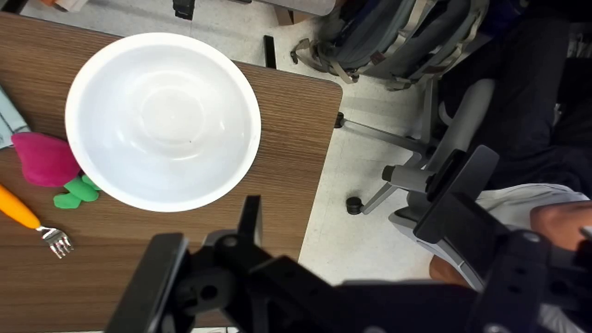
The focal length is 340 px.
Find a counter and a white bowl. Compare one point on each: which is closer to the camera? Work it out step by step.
Counter: at (296, 138), depth ~ 49.6 cm
White bowl: at (163, 117), depth ~ 43.9 cm
Comparison: 43.9 < 49.6
Answer: white bowl
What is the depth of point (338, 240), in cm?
141.4
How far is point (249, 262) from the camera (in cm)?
10.4
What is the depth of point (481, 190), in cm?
71.5
